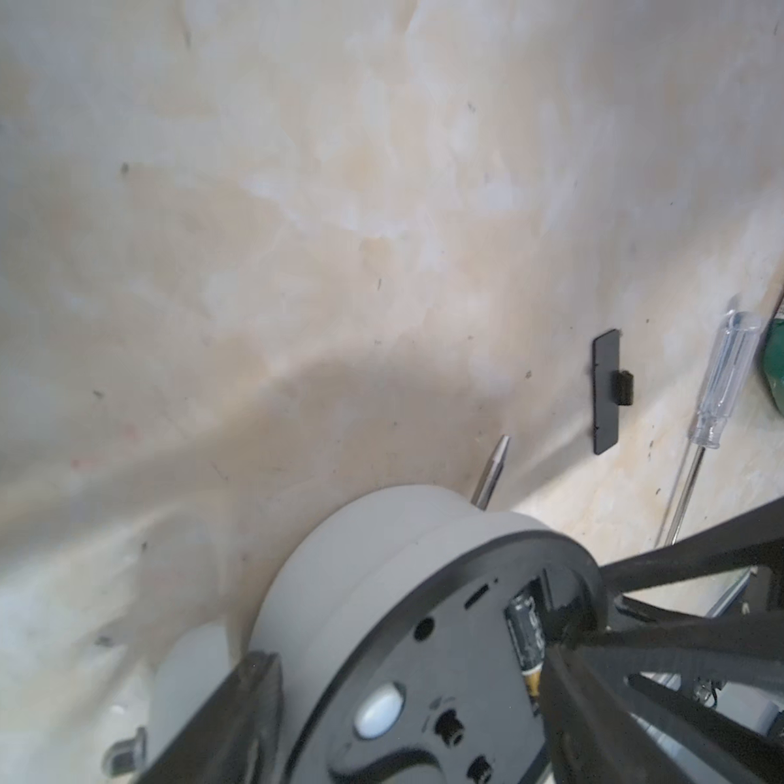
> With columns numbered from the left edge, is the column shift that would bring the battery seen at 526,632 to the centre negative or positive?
negative
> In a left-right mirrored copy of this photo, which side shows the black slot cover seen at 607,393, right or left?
left
